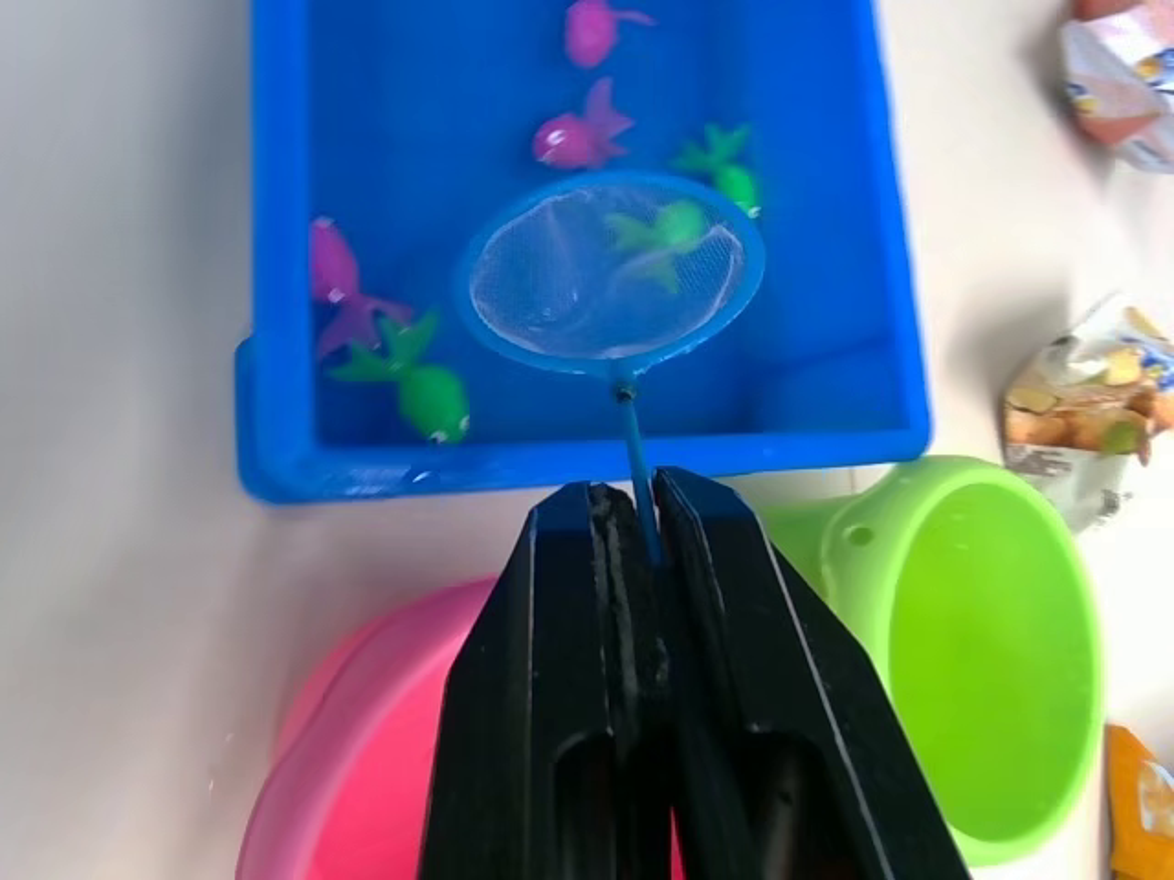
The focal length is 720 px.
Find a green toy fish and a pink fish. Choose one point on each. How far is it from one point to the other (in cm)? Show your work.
Green toy fish: pixel (679, 230), depth ≈ 17.9 cm
Pink fish: pixel (573, 142), depth ≈ 24.1 cm
Offset across the image ≈ 5.5 cm
Depth offset = 24.1 - 17.9 = 6.2 cm
Straight-line distance = √(offset across the image² + depth offset²) = √(5.5² + 6.2²) = 8.3 cm
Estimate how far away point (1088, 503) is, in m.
0.353
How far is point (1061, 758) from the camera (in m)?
0.215
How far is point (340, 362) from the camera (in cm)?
20.3
